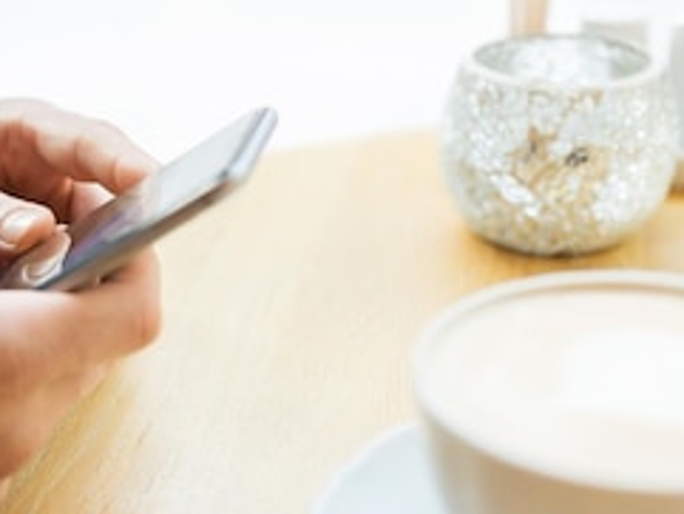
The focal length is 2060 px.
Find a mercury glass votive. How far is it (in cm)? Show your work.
Location: (560, 143)
Edges: (444, 166), (674, 117)
Size in the image = √((674 − 444)² + (166 − 117)²) = 235 px
Actual size ≈ 8.9 cm
Depth = focal length × actual size ÷ size in the image = 2060 × 8.9 ÷ 235 = 78.0 cm
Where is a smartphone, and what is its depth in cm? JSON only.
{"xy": [143, 211], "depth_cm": 61.7}
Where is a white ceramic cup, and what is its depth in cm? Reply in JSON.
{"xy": [640, 464], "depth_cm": 49.7}
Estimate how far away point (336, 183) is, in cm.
87.8
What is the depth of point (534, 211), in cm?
78.4
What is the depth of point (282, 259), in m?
0.809
